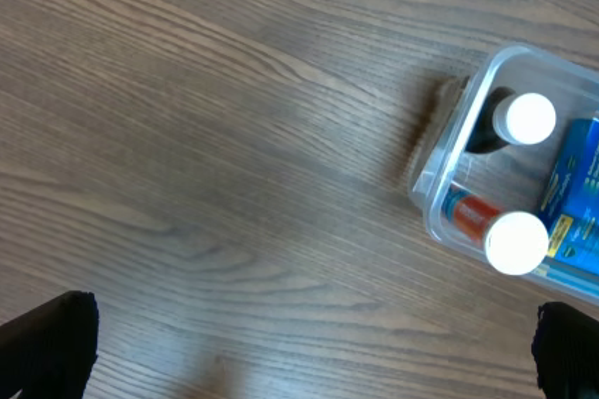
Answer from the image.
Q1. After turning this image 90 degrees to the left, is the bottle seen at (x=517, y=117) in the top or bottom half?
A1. top

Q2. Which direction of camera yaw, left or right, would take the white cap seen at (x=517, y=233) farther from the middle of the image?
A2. left

